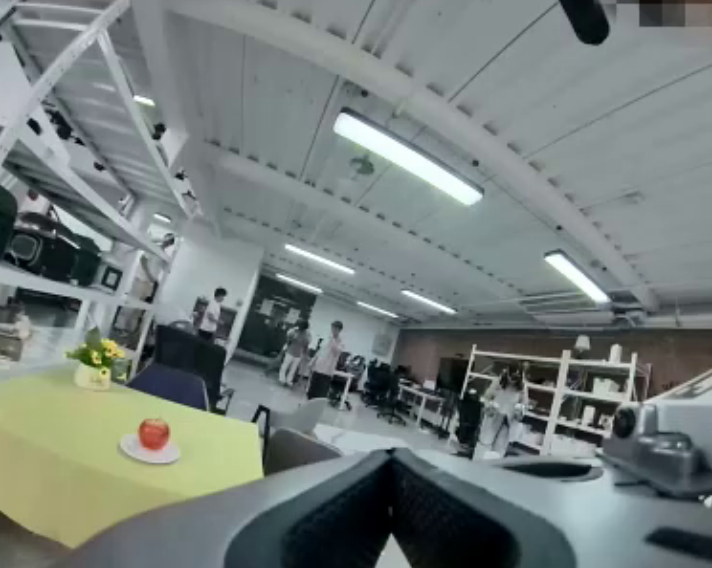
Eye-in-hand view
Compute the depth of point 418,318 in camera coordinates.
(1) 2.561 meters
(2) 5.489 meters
(2)
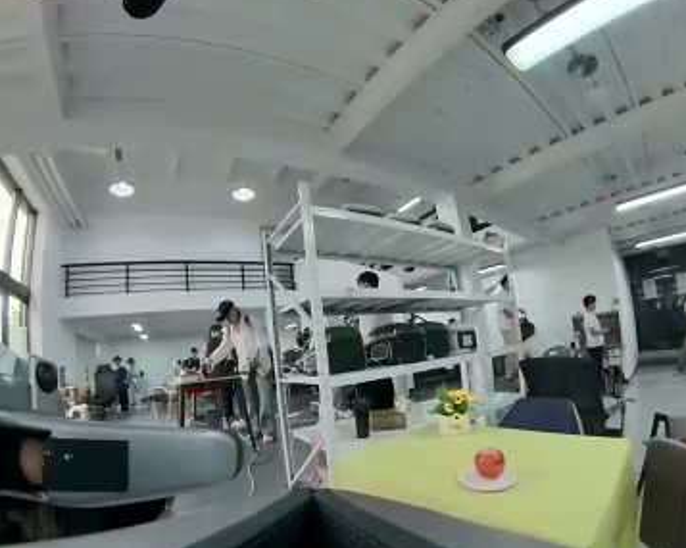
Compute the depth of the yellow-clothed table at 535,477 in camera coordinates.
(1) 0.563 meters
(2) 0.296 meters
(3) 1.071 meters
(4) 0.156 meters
(1)
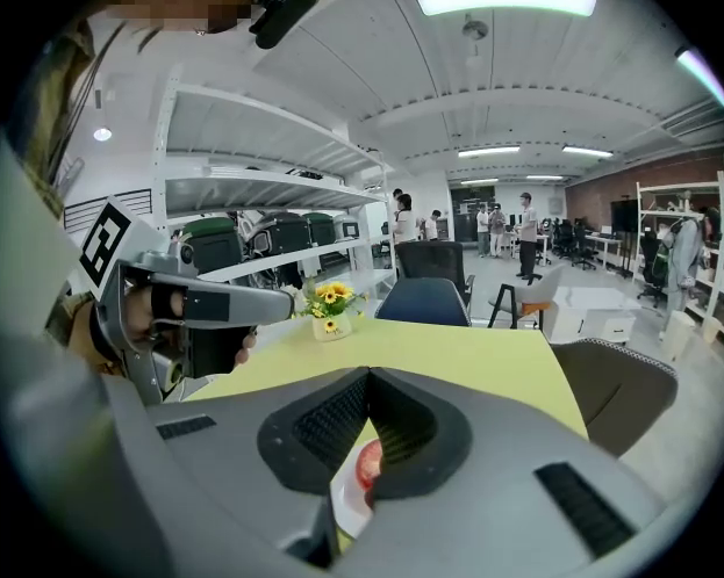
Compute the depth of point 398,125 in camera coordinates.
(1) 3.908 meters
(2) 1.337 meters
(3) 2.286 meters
(3)
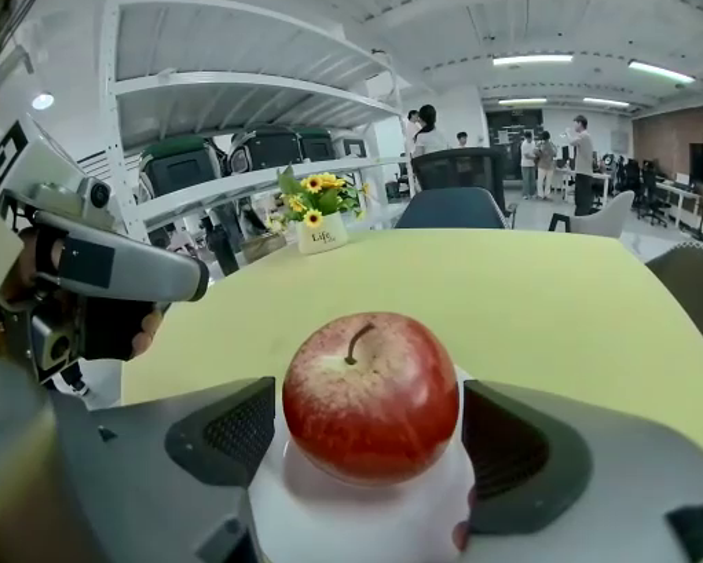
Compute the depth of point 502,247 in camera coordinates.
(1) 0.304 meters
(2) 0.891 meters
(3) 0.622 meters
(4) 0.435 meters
(1)
